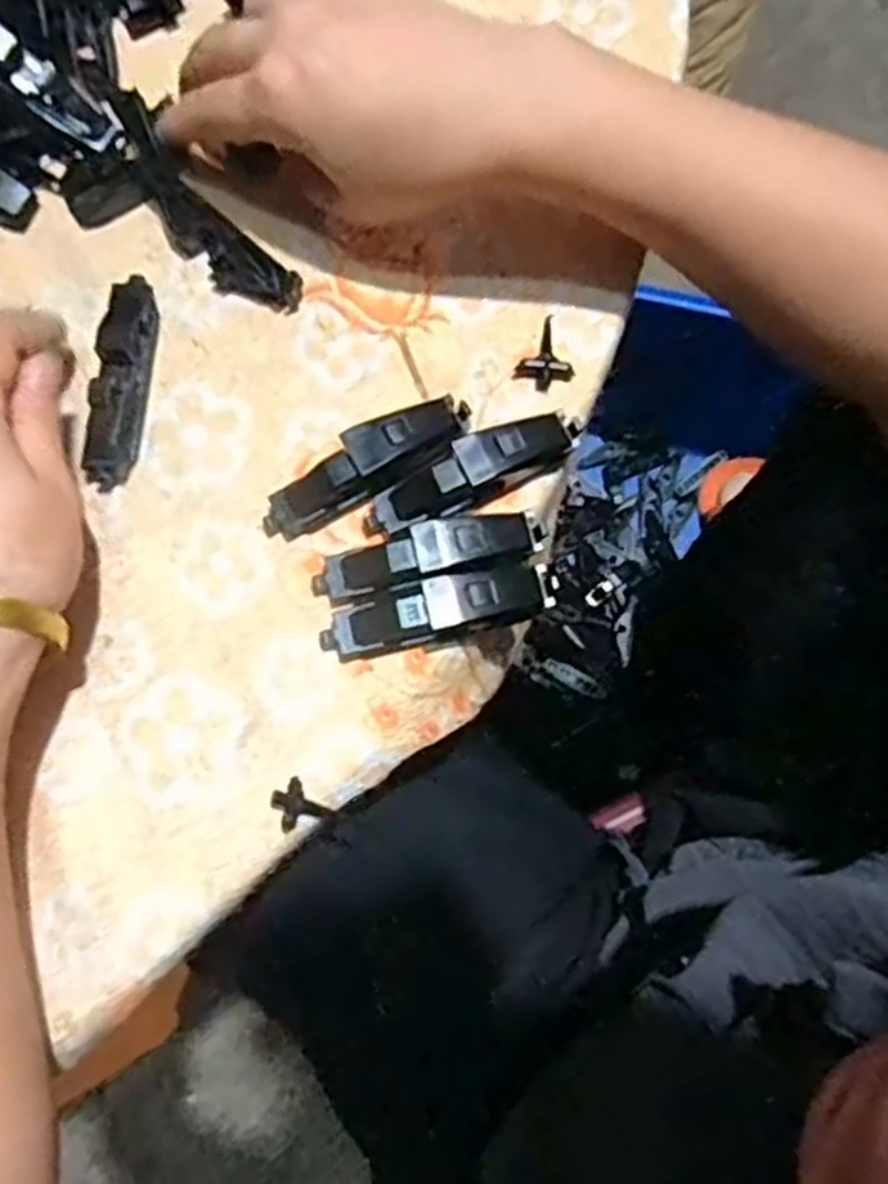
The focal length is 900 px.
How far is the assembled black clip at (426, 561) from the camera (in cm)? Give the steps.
Opposite edges: (312, 580), (540, 523)
Physical size ≈ 8.2 cm
Apparent size = √((540 - 312)² + (580 - 523)²) = 235 px
Distance from the camera = focal length · physical size / apparent size = 900 · 8.2 / 235 = 31.4 cm
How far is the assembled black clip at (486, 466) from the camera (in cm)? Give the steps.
Opposite edges: (365, 525), (574, 421)
Physical size ≈ 8.4 cm
Apparent size = √((574 - 365)² + (525 - 421)²) = 233 px
Distance from the camera = focal length · physical size / apparent size = 900 · 8.4 / 233 = 32.4 cm
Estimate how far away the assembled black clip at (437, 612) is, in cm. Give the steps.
Opposite edges: (319, 637), (550, 580)
Physical size ≈ 8.2 cm
Apparent size = √((550 - 319)² + (637 - 580)²) = 238 px
Distance from the camera = focal length · physical size / apparent size = 900 · 8.2 / 238 = 31.0 cm
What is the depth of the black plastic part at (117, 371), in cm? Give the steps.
Opposite edges: (136, 275), (102, 492)
Physical size ≈ 8.1 cm
Apparent size = √((136 - 102)² + (492 - 275)²) = 220 px
Distance from the camera = focal length · physical size / apparent size = 900 · 8.1 / 220 = 33.1 cm
